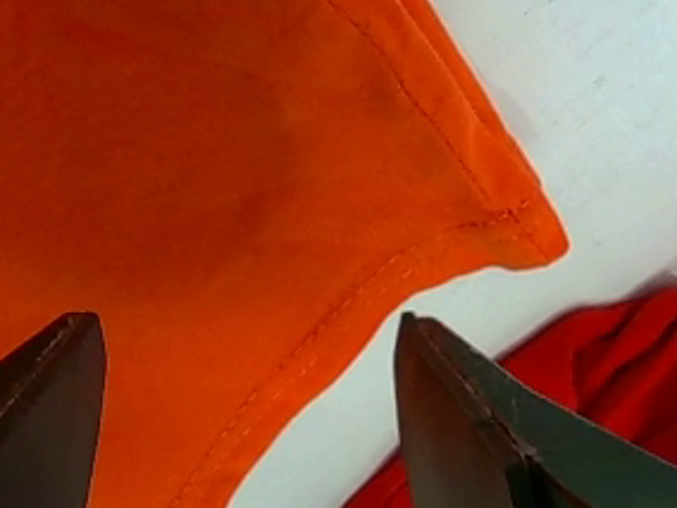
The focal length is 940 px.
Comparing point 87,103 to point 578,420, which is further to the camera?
point 87,103

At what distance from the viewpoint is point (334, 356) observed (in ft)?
0.737

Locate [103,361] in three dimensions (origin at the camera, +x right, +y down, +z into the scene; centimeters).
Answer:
(-3.8, 1.7, 15.0)

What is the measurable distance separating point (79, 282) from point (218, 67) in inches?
2.13

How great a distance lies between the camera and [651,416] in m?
0.320

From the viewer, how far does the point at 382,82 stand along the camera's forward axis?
0.562ft

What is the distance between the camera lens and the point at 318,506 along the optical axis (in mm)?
309

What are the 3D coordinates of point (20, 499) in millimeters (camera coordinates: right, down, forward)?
(-34, 26, 98)

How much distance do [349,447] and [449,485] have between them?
186mm

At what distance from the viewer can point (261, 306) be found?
206mm

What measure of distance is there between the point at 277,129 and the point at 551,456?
0.100 metres

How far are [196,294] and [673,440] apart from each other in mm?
193

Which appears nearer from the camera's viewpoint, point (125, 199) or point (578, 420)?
point (578, 420)

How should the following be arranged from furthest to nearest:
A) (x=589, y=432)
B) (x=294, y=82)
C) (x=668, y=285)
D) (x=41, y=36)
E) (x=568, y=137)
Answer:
(x=668, y=285), (x=568, y=137), (x=294, y=82), (x=41, y=36), (x=589, y=432)

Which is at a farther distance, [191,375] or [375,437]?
[375,437]

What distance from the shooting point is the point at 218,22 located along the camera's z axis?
155mm

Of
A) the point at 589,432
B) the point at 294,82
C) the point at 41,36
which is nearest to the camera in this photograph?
the point at 589,432

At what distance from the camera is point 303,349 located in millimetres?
220

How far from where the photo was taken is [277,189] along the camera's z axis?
185mm

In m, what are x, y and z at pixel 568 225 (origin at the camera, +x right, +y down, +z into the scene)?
(0.063, -0.008, 0.268)

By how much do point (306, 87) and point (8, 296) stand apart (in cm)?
7.1

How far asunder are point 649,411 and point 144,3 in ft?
0.765

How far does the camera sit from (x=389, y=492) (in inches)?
12.11
